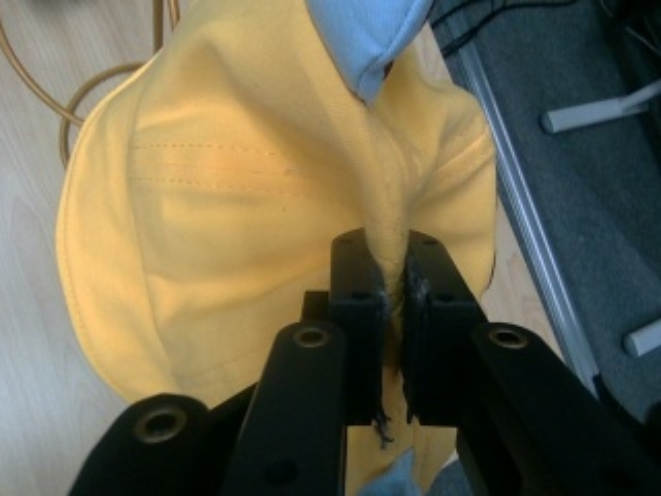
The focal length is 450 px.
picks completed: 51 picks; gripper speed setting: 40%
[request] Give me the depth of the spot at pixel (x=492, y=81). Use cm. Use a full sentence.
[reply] The range from the camera to the spot at pixel (x=492, y=81) is 141.1cm.
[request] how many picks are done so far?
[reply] 51 picks have been completed.
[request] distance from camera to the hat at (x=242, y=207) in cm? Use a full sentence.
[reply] Judging by eye, the hat at (x=242, y=207) is 12.9cm from the camera.
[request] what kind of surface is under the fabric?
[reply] Light wood-look surface
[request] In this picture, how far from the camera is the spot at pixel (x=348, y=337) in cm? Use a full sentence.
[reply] The spot at pixel (x=348, y=337) sits 8.0cm from the camera.
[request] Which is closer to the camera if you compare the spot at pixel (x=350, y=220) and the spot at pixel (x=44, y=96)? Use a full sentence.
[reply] From the camera's viewpoint, the closer of the spot at pixel (x=350, y=220) and the spot at pixel (x=44, y=96) is the spot at pixel (x=350, y=220).
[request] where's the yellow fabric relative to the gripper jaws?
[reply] A fold of the yellow fabric is pinched between the two black jaws.
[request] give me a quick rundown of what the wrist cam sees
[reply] A black two-jaw gripper is pinching a fold of yellow fabric that has some light blue parts and looks like a hat. Below it is a light wood-look surface with a tan cable or hose at the upper left. On the right there's a metal strip along the edge, dark carpet and some pale metal legs.
